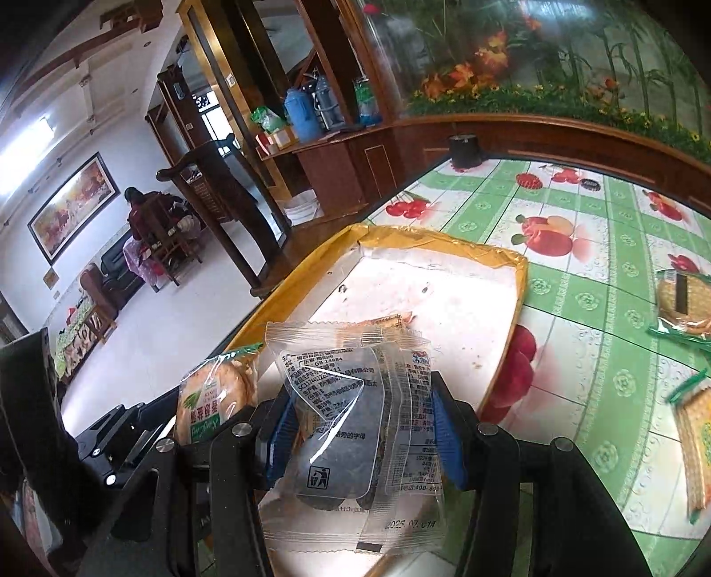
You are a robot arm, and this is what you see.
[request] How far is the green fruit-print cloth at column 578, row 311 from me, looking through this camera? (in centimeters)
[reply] ~17.5 centimeters
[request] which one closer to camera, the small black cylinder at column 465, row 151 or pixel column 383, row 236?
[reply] pixel column 383, row 236
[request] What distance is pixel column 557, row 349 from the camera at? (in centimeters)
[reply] ~16.3 centimeters
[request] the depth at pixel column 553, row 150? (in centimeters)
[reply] ~74.1 centimeters
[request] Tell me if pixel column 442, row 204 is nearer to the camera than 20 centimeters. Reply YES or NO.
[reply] NO
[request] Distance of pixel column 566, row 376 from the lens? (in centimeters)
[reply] ~14.7 centimeters
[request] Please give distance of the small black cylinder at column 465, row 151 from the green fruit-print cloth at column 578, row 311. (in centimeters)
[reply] ~36.1 centimeters
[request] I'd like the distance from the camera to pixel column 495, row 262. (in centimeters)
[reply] ~20.4 centimeters
